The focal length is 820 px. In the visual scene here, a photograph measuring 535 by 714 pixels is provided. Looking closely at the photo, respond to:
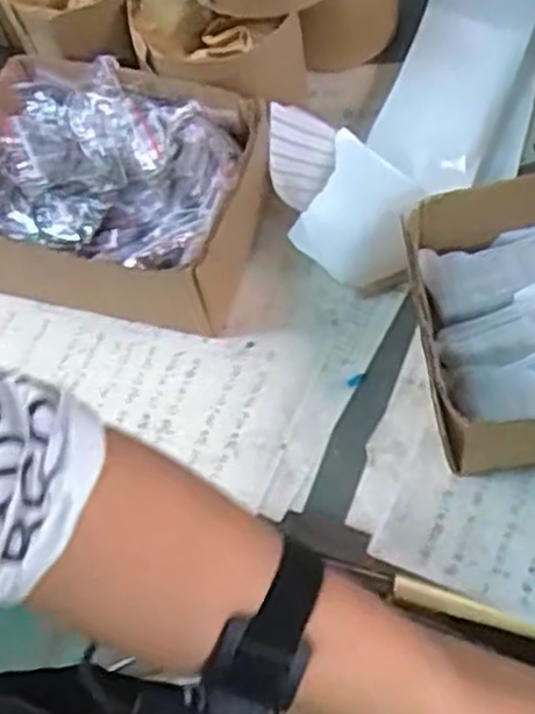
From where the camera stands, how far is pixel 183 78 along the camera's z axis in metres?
0.555

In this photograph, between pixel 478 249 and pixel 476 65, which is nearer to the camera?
pixel 478 249

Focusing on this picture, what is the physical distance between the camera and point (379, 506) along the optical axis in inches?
20.11

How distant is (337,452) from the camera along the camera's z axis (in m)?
0.528

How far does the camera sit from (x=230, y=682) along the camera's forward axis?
0.344 metres

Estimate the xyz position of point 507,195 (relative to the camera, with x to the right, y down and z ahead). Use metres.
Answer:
(0.149, -0.100, 0.498)

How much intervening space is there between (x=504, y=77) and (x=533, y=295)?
0.204 meters

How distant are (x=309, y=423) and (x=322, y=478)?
0.125ft

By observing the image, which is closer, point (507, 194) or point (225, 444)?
point (507, 194)

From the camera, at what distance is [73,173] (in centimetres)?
55.1

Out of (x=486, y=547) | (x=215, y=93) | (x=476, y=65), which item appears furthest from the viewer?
(x=476, y=65)

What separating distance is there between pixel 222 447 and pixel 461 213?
0.215m

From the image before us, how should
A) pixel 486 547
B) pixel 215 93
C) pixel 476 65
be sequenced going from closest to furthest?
pixel 486 547
pixel 215 93
pixel 476 65

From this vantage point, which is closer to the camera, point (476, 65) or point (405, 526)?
point (405, 526)

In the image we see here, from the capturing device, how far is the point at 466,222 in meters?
0.513

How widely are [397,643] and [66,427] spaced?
6.22 inches

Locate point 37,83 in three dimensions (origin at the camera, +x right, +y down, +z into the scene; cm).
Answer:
(-15.7, -18.9, 58.1)

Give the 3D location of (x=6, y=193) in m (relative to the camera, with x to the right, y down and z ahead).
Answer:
(-0.171, -0.108, 0.558)

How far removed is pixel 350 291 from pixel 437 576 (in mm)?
203

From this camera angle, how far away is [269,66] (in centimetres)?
57.8

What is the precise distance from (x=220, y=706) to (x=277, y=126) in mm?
387

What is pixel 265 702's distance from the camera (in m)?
0.343

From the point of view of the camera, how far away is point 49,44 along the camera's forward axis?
0.616m
